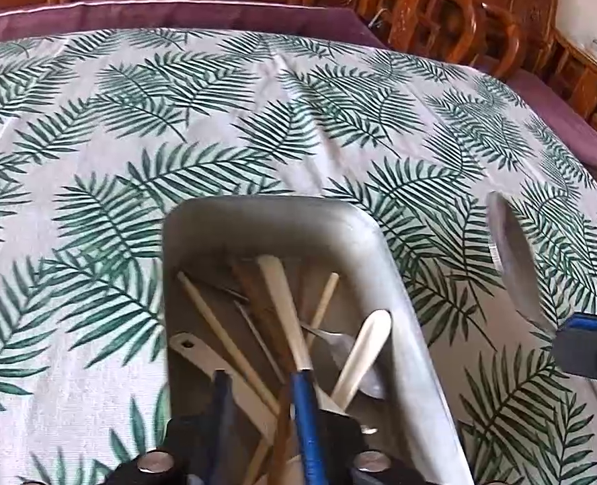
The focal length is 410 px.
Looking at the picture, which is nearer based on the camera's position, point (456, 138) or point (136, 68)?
point (136, 68)

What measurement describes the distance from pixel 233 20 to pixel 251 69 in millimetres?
557

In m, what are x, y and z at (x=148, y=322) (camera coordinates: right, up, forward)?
(-0.085, -0.045, 0.222)

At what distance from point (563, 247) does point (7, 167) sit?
540 mm

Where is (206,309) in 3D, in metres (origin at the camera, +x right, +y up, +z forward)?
(-0.051, -0.038, 0.226)

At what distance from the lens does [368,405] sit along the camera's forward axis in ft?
0.714

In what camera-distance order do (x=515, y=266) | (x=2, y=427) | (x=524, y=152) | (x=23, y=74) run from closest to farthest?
(x=515, y=266), (x=2, y=427), (x=23, y=74), (x=524, y=152)

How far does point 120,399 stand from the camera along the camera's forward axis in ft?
0.616

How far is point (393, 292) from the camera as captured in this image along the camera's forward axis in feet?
0.715

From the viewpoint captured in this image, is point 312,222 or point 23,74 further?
point 23,74

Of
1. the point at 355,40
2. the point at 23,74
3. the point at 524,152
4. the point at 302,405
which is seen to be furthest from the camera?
the point at 355,40

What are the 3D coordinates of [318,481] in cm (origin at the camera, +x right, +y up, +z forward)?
(0.5, -4.9, 7.5)

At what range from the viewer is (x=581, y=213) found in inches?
17.91

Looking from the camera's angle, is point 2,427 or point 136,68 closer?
point 2,427

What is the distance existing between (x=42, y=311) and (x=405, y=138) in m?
0.381

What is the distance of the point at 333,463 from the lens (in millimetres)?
80

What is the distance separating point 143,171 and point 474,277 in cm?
27.6

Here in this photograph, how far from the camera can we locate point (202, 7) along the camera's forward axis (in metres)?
0.930

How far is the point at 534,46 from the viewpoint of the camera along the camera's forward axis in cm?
132.1

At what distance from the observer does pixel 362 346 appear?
21.4 cm

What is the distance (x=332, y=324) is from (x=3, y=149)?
0.312m

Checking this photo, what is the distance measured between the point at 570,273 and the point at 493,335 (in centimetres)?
16.4

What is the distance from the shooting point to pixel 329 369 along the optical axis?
0.218m
